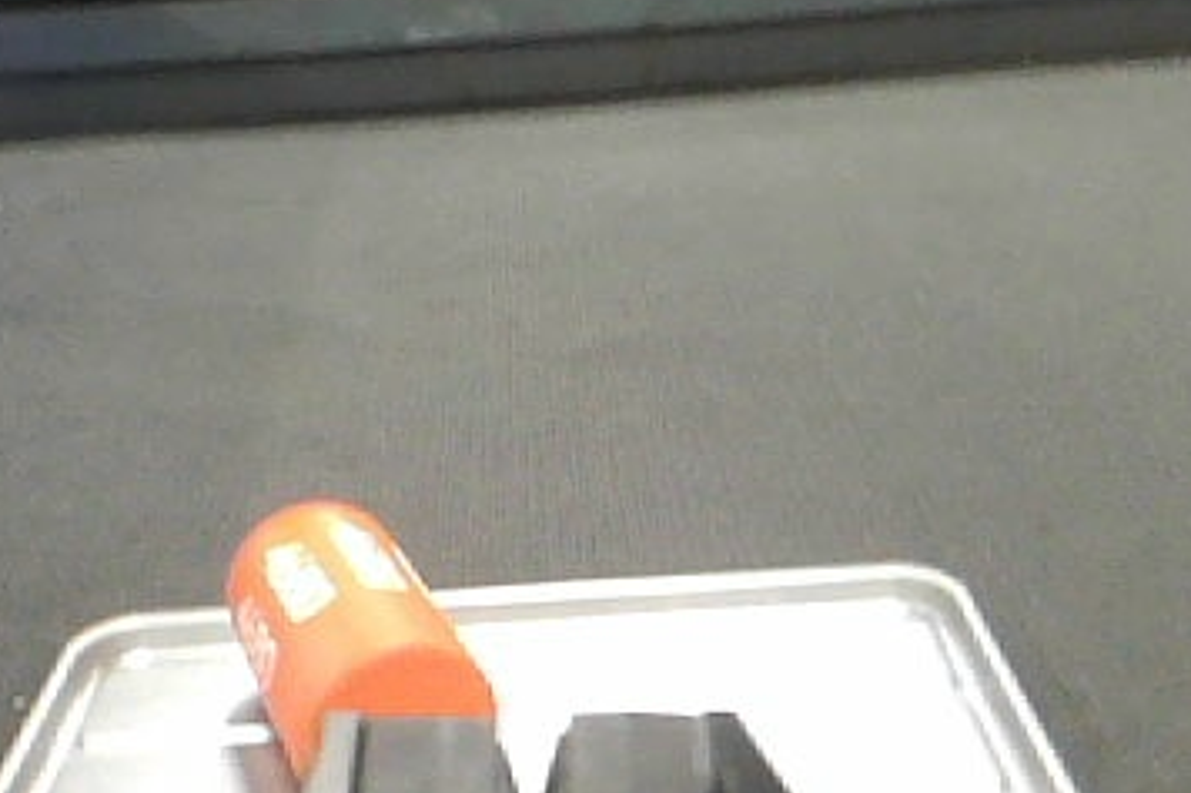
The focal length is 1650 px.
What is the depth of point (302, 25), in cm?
102.6
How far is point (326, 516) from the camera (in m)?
0.414
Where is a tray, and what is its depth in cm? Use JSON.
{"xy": [848, 734], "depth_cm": 37.8}
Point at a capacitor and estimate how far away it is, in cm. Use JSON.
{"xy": [349, 624], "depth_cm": 36.4}
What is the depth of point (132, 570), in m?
0.481
